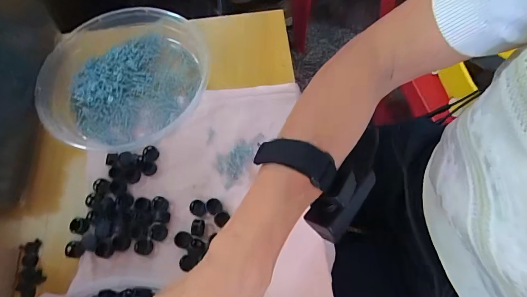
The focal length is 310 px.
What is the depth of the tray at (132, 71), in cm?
39.4
